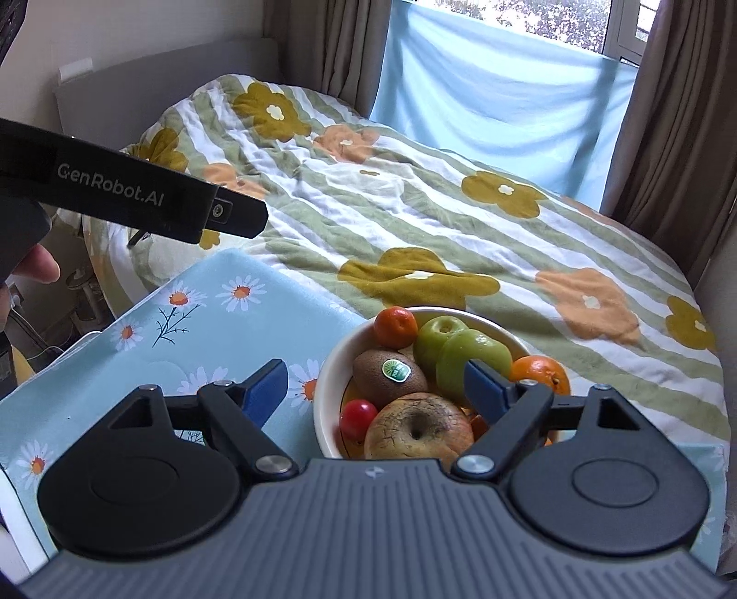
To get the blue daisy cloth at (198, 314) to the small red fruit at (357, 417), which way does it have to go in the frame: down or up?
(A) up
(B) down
B
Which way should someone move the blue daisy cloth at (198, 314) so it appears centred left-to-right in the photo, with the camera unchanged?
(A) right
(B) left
A
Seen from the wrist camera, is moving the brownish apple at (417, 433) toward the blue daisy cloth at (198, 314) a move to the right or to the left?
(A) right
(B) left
B
